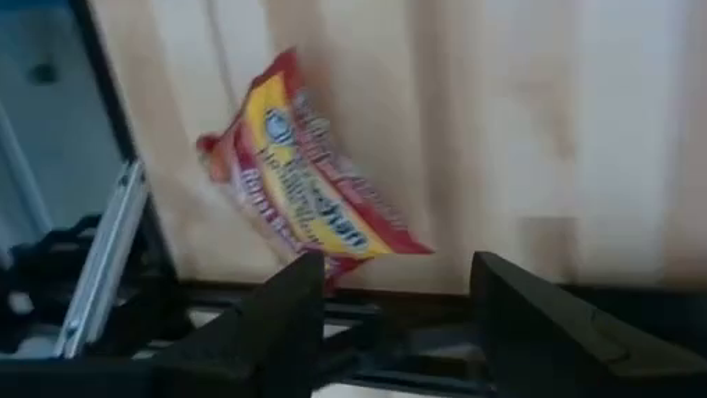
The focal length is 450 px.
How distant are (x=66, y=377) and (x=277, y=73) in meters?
0.24

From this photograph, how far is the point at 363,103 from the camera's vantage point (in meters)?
0.28

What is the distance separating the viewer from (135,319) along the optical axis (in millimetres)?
365

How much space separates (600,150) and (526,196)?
0.156ft

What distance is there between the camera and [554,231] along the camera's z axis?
0.27 m

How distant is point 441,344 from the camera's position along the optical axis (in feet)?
0.94

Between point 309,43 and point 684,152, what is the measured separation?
0.22 m

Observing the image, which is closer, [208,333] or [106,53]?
[208,333]

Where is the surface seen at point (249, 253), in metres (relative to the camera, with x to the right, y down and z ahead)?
(-0.083, 0.044, 0.360)

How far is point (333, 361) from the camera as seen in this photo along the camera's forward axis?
0.27 m

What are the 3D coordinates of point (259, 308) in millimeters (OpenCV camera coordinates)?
(-16, 18, 75)

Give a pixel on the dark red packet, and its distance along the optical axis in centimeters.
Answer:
(311, 199), 25.7 centimeters

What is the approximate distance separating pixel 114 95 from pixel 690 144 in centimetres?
38.0

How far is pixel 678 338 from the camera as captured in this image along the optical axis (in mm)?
242

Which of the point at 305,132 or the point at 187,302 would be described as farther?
the point at 187,302

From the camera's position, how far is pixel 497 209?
0.914 ft

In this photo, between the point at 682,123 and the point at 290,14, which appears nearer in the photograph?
the point at 682,123

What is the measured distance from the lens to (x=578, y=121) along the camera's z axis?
244 mm
